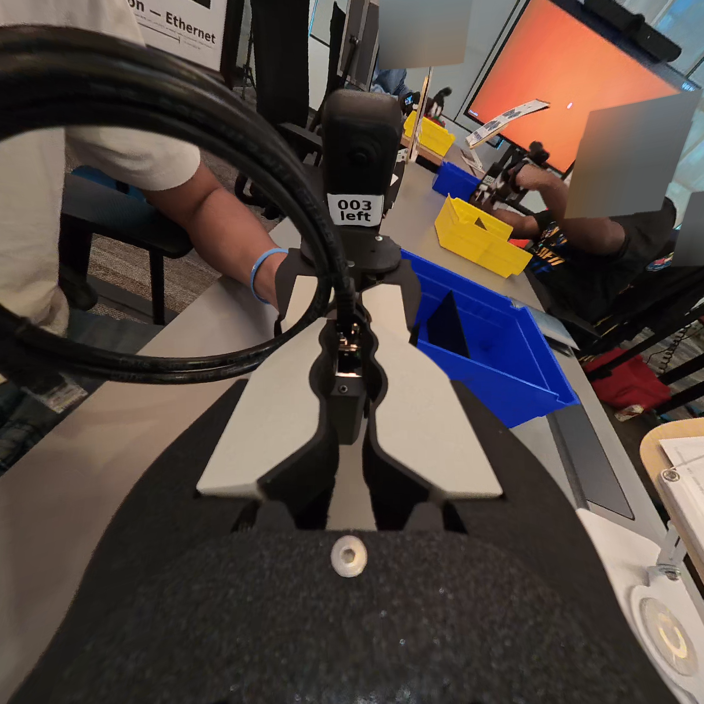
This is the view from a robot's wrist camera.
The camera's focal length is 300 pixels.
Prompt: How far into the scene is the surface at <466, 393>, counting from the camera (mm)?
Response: 89 mm

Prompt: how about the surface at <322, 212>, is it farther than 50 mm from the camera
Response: Yes

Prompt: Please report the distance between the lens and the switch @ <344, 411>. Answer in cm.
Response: 13.9 cm

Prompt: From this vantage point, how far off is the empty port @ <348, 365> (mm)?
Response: 135 mm

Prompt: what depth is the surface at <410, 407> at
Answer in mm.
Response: 84 mm

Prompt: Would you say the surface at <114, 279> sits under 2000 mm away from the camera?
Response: Yes

